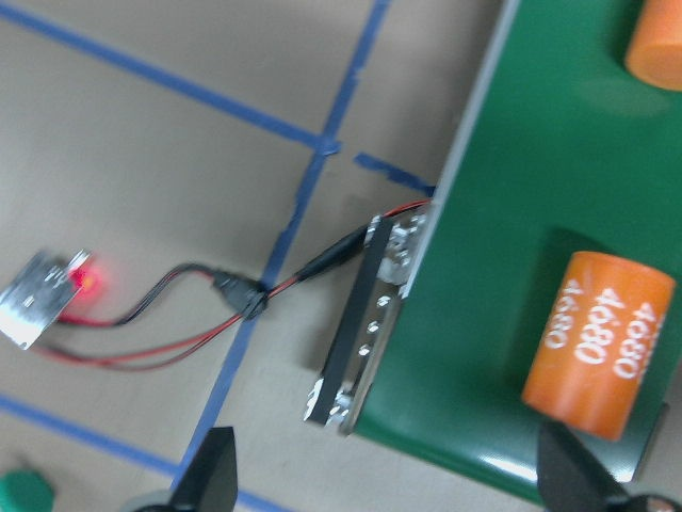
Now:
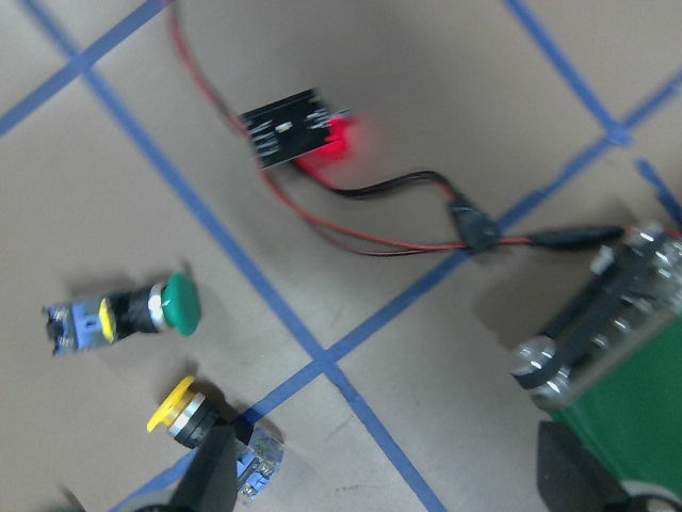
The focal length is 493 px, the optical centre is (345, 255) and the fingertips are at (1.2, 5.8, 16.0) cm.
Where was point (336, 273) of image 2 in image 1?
[152, 393]
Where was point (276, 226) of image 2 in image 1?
[79, 383]
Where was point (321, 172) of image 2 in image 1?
[91, 315]
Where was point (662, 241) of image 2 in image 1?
[389, 225]
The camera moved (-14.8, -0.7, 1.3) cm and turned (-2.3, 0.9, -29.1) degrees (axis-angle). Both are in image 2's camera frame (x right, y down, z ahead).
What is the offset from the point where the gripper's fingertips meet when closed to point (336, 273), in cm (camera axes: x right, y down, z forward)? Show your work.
Match in image 1: (152, 393)
Lens distortion: small
Corrected for the turn = (152, 393) rotated by (2.3, -0.9, 29.1) degrees = (107, 261)
Disparity in x = 107 - 336 = -229 px
Pixels from centre = 107 - 345 = -238 px
Depth = (focal length · move right - pixels from centre · move ahead) / disparity = (493 · (-14.8) - (-238) · 1.3) / (-229) = (-7296.4 - (-309.4)) / (-229) = -6987 / (-229) = 30.5 cm
Right of the camera = (x - centre x) · depth / focal length = (336 - 345) · 30.5 / 493 = -0.6 cm
Down from the camera = (y - centre y) · depth / focal length = (273 - 255) · 30.5 / 493 = 1.1 cm
Offset = (right, down, depth) - fingertips = (-0.6, 1.1, 30.5) - (1.2, 5.8, 16.0) = (-1.8, -4.7, 14.5) cm
Between the fingers? no
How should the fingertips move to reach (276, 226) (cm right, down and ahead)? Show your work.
Match in image 1: (79, 383)
Lens distortion: small
Corrected for the turn = (79, 383) rotated by (2.3, -0.9, 29.1) degrees = (46, 216)
Disparity in x = 46 - 276 = -230 px
Pixels from centre = 46 - 345 = -299 px
Depth = (focal length · move right - pixels from centre · move ahead) / disparity = (493 · (-14.8) - (-299) · 1.3) / (-230) = (-7296.4 - (-388.7)) / (-230) = -6907.7 / (-230) = 30.0 cm
Right of the camera = (x - centre x) · depth / focal length = (276 - 345) · 30.0 / 493 = -4.2 cm
Down from the camera = (y - centre y) · depth / focal length = (226 - 255) · 30.0 / 493 = -1.8 cm
Offset = (right, down, depth) - fingertips = (-4.2, -1.8, 30.0) - (1.2, 5.8, 16.0) = (-5.4, -7.6, 14.0) cm
Between the fingers? no
